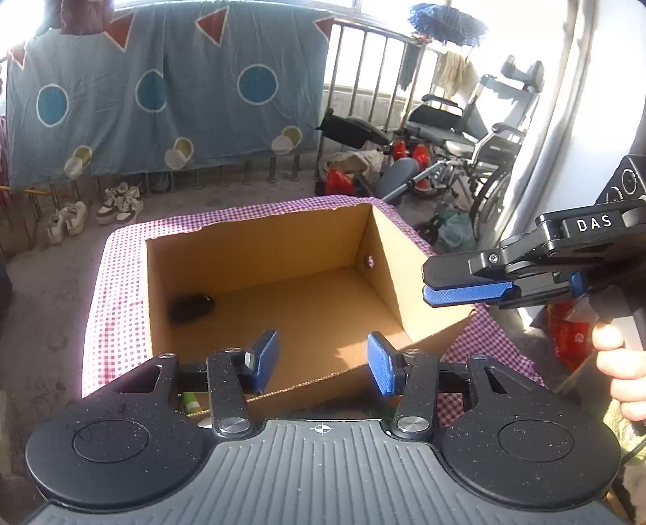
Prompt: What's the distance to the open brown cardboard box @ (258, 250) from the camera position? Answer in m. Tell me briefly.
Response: Looks like 0.367 m.

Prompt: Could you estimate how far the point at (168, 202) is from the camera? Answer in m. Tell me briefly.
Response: Looks like 1.342 m.

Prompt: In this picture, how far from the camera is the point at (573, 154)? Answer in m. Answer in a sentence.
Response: I'd estimate 0.735 m.

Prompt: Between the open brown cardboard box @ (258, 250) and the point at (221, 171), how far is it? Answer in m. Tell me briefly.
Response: Roughly 1.312 m in a straight line.

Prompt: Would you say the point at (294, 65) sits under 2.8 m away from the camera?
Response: Yes.

